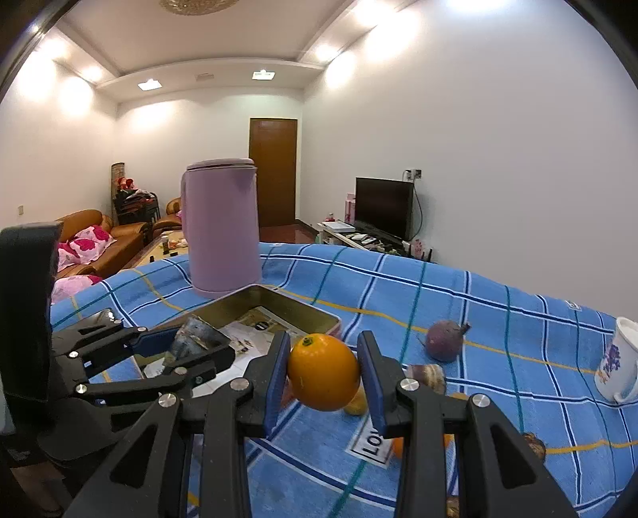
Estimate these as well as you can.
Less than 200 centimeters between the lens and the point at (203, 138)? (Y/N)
N
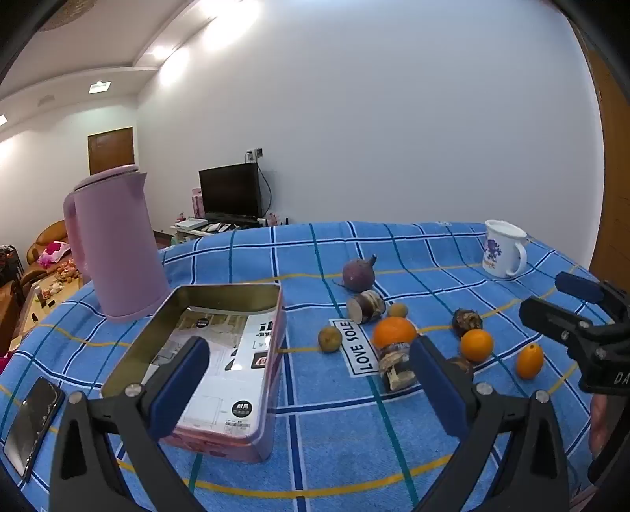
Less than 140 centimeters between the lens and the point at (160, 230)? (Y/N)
N
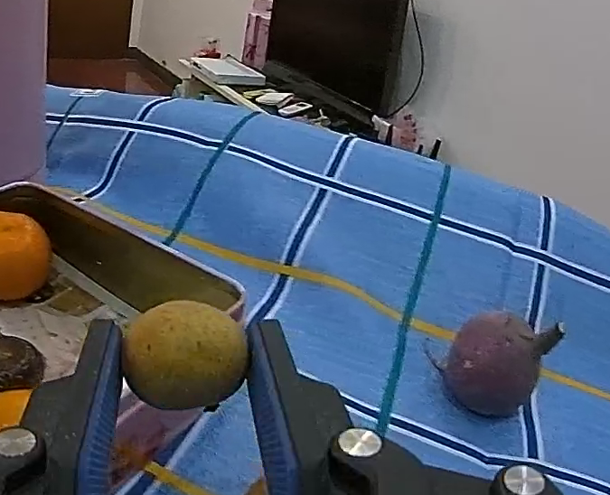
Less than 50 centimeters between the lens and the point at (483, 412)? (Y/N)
Y
